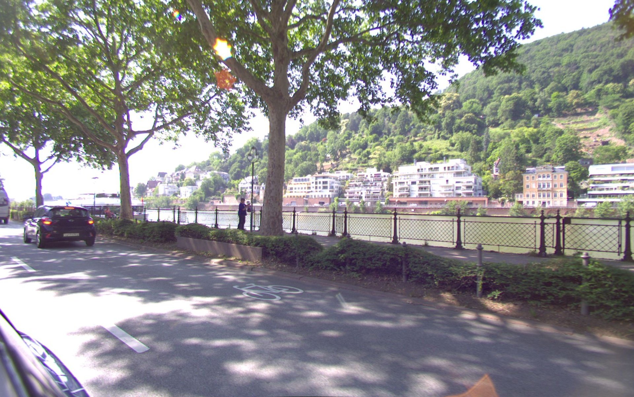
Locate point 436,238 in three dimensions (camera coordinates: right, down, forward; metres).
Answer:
(4.26, 1.34, 11.28)

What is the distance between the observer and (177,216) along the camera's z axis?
22799mm

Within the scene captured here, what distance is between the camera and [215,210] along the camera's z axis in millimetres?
20113

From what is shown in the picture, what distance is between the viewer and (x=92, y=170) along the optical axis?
44873 mm

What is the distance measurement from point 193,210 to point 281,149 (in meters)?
12.4

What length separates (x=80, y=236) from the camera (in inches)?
443

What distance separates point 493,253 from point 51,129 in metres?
36.3

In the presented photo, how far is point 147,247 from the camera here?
11790mm

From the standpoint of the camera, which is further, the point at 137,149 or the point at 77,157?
the point at 77,157

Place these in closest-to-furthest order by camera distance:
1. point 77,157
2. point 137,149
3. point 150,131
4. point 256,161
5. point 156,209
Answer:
point 256,161 < point 150,131 < point 137,149 < point 156,209 < point 77,157

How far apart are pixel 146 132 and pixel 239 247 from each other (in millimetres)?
14334

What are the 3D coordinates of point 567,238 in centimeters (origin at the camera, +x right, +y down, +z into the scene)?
(737, 116, 949)

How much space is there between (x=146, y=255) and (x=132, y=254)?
546mm

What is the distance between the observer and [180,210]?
2267 cm

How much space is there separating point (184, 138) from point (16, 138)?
1838 cm

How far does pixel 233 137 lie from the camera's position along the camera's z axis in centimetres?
2671

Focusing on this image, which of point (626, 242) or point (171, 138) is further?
point (171, 138)

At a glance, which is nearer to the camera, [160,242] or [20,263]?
[20,263]

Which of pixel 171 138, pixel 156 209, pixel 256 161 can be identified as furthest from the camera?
pixel 171 138

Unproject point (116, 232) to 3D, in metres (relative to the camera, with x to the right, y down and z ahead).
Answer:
(-8.99, 1.58, 15.12)

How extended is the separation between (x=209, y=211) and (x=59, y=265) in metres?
12.4

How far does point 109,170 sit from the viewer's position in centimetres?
4005

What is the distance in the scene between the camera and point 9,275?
6.87m
